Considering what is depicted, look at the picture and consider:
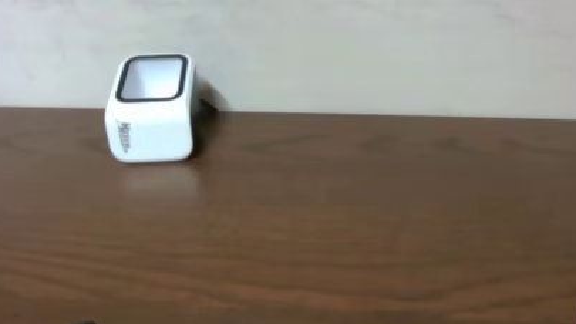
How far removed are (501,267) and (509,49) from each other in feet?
1.021

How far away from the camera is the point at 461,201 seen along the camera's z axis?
427mm

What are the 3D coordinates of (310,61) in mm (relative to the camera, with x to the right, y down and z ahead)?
(30, -123, 574)

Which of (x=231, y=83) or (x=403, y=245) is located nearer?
(x=403, y=245)

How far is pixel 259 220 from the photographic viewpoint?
1.362 feet

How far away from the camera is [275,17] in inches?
21.71

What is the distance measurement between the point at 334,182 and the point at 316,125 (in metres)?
0.144

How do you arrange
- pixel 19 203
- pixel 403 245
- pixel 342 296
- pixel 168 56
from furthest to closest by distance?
pixel 168 56 → pixel 19 203 → pixel 403 245 → pixel 342 296

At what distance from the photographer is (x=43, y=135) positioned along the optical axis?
59.6cm

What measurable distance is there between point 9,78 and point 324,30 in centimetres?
42.8

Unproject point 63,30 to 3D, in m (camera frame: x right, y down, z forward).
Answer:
(-0.275, -0.162, 0.603)

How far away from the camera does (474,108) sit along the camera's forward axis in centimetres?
58.5

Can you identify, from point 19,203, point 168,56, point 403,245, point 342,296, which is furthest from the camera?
point 168,56

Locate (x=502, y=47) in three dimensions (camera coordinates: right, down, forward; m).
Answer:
(0.259, -0.138, 0.540)

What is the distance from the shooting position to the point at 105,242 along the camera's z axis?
15.71 inches

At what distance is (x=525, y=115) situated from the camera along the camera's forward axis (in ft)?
1.906

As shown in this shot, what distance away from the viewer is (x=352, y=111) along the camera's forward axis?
0.606 metres

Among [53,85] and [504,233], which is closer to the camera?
[504,233]

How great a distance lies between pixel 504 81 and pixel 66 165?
1.718 ft

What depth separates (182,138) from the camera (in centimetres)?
50.1

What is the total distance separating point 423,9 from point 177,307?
41.3cm

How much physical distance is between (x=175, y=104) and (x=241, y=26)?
0.476 feet

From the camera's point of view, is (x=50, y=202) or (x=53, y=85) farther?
(x=53, y=85)
